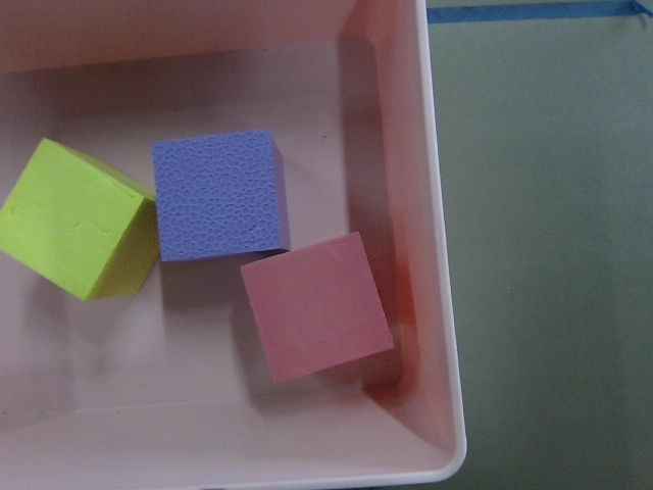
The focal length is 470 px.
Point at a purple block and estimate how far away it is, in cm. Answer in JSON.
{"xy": [220, 194], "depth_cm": 23.7}
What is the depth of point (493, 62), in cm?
29.8
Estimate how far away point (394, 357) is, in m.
0.294
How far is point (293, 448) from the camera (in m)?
0.227
